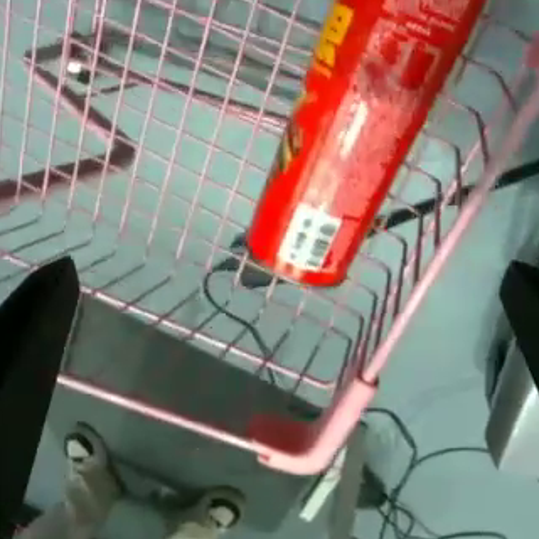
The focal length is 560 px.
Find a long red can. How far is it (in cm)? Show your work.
Pixel: (396, 31)
Edge pixels: (304, 95), (410, 144)
Apparent size = √((410 − 304)² + (144 − 95)²) = 117 px
Physical size ≈ 6.0 cm
Depth = focal length × physical size / apparent size = 560 × 6.0 / 117 = 28.7 cm
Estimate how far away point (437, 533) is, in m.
1.33
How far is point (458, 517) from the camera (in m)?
1.30
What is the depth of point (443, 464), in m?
1.24
